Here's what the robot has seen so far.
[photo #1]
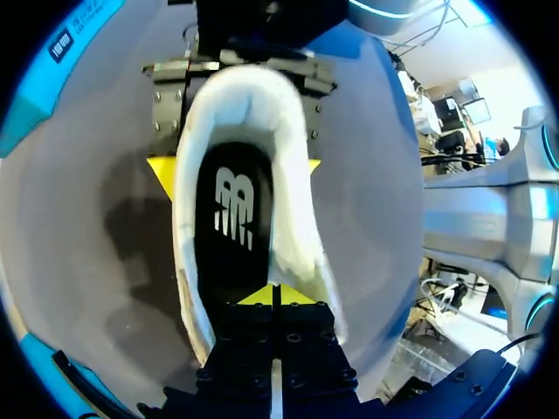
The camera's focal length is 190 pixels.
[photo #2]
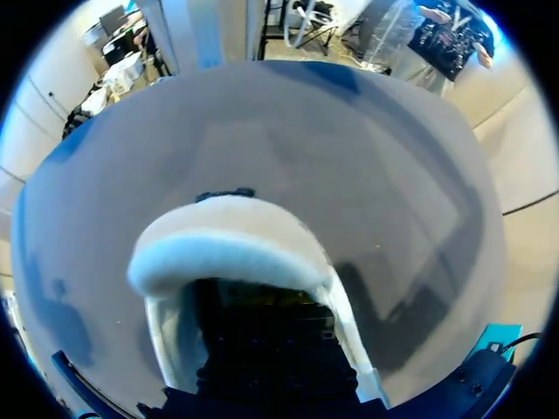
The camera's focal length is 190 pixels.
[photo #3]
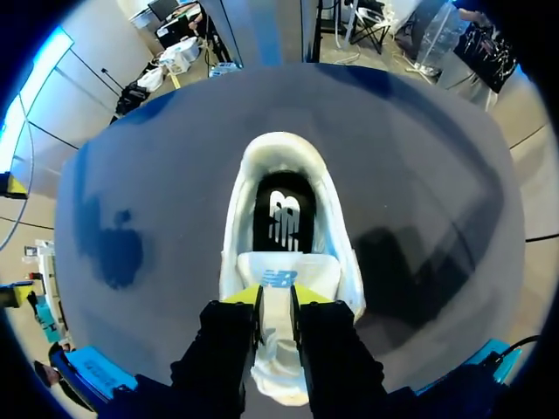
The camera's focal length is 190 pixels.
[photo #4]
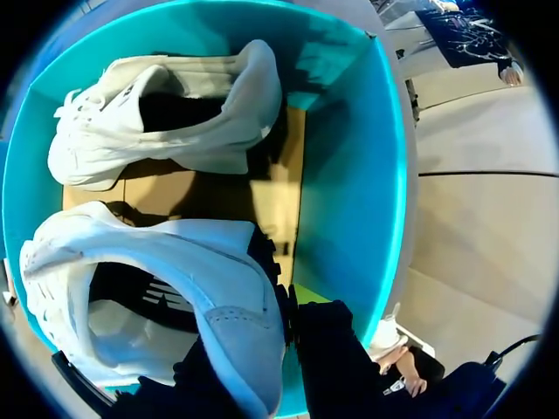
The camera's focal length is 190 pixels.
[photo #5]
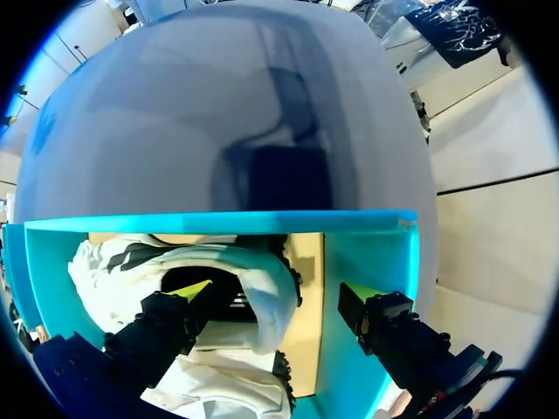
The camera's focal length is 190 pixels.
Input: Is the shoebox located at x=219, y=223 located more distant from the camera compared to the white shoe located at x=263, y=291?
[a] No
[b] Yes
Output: a
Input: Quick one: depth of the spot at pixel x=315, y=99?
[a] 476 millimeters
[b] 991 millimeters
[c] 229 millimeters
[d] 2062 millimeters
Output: c
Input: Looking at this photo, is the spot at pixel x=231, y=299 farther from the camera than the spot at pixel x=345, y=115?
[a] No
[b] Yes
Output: a
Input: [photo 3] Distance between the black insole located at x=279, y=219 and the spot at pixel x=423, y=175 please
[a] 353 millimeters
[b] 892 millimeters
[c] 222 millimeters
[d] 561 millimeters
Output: c
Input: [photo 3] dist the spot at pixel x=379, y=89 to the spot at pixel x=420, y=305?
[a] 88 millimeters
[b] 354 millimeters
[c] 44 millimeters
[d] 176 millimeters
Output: b
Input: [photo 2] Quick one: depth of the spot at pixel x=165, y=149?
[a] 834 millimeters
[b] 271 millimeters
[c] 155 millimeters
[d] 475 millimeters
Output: c
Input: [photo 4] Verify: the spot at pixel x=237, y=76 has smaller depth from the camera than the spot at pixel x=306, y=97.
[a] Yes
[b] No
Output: a
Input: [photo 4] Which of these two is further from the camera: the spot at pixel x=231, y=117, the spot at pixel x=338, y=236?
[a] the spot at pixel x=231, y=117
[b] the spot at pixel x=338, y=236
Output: b
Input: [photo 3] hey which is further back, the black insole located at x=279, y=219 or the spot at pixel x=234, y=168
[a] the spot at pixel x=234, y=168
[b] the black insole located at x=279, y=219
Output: a
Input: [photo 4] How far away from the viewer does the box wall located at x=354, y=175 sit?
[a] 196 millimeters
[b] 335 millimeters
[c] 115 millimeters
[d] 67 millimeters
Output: c
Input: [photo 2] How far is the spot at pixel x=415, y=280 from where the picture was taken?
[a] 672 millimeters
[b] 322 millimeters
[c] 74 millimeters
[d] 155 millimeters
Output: d
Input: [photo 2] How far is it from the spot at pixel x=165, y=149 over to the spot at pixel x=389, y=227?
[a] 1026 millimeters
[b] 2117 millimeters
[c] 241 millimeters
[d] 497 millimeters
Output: c
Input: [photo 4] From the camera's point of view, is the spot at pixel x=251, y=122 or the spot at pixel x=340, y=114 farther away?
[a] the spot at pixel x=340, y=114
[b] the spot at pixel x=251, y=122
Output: a
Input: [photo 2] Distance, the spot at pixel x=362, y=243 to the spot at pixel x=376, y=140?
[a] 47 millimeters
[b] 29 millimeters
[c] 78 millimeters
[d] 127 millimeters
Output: d
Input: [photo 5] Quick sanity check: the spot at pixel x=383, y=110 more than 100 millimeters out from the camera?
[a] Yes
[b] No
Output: a
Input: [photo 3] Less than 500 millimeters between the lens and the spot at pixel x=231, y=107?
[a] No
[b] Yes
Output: b
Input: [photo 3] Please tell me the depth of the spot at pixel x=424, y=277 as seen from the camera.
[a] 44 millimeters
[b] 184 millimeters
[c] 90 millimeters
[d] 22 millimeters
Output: b
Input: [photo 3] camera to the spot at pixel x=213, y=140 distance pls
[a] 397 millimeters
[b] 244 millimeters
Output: b
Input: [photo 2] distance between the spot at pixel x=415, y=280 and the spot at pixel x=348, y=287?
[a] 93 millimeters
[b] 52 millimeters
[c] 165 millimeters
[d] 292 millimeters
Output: a
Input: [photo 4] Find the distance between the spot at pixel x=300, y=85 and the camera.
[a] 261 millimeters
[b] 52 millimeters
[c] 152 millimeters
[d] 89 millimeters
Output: c
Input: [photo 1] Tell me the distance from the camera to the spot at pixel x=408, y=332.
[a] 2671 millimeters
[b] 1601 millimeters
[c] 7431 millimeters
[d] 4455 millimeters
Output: b
